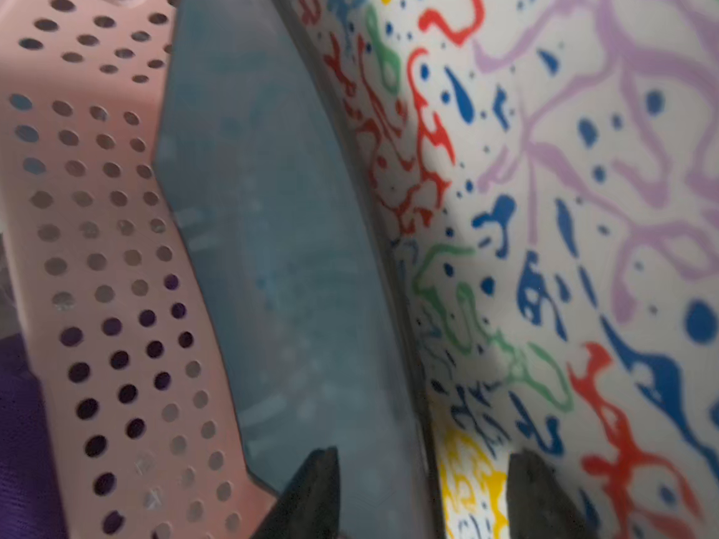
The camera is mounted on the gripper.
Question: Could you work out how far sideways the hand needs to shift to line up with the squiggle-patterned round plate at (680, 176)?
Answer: My estimate is 3.1 centimeters right.

